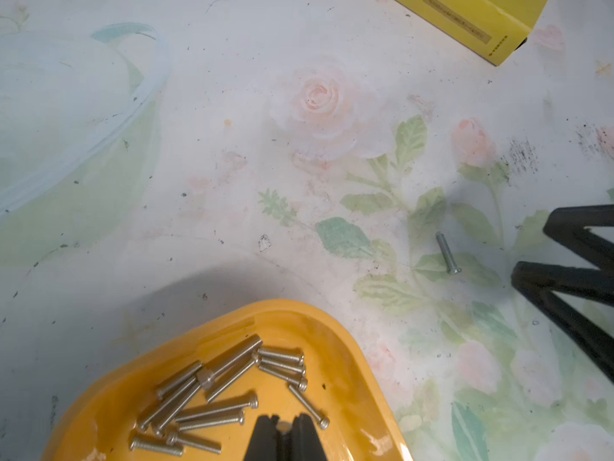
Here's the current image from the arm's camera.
The camera sees the spot at (388, 221) at a depth of 25.3 cm.
Seen from the camera, the spot at (505, 183) lies at a depth of 29.1 cm.
From where the picture was taken, the spot at (550, 369) is about 24.4 cm away.
The spot at (438, 155) and the spot at (480, 314) sit about 13.7 cm from each other.
The depth of the spot at (480, 314) is 24.6 cm.
Looking through the camera, the spot at (333, 310) is about 22.1 cm away.
The spot at (474, 126) has a depth from the camera of 30.4 cm.
From the lens, the spot at (438, 155) is about 28.5 cm away.
